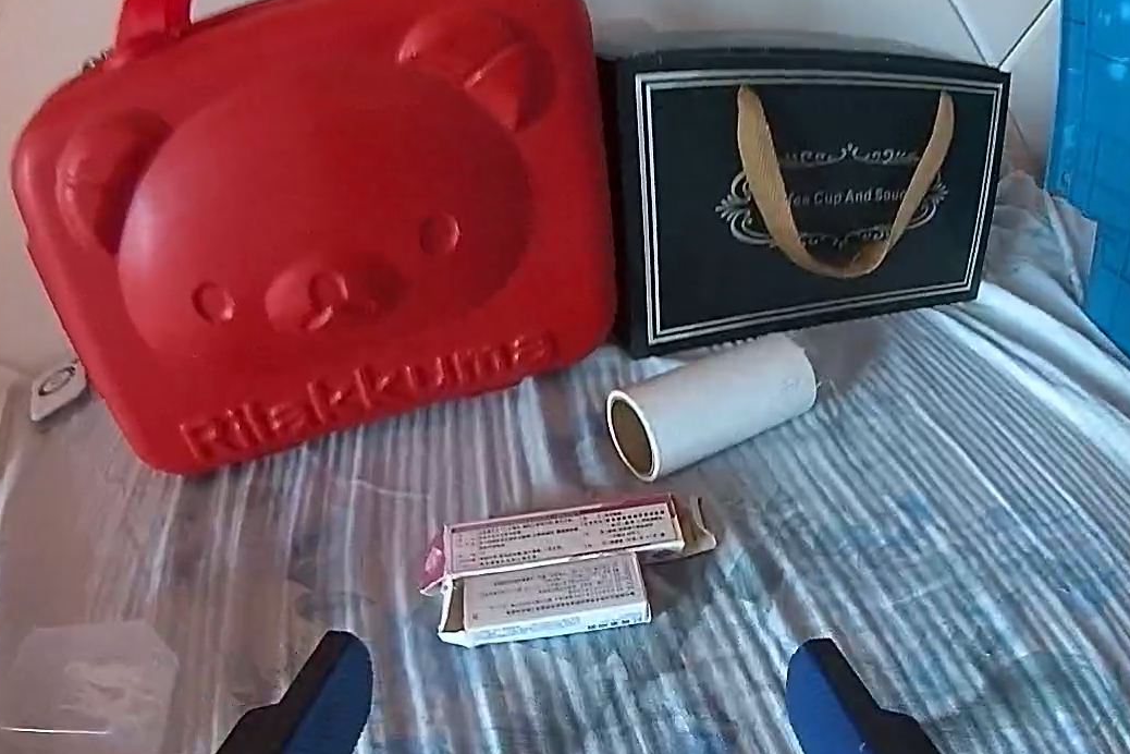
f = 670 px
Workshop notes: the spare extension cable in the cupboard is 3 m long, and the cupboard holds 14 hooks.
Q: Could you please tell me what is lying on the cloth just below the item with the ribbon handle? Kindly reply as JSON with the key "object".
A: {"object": "white hollow roll"}
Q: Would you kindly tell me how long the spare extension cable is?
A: The spare extension cable is 3 m long.
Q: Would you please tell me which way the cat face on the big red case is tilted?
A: The face on the red case is a bear's, not a cat's, and it is tilted with its right side higher in the picture.
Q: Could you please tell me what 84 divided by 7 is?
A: It is 12.
Q: I'm curious how wide the white paper roll near x=711, y=406 is. I need it in centimetres. Number only.
A: 4
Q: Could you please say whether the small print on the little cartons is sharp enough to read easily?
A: No, the small print is too blurry to read easily.
